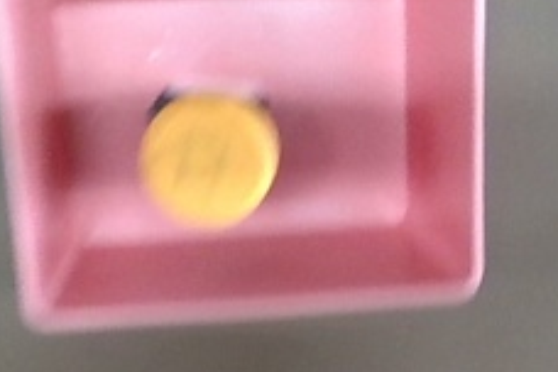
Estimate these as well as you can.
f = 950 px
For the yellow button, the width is 1.6 inches.
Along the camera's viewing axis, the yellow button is 10.8 inches out.
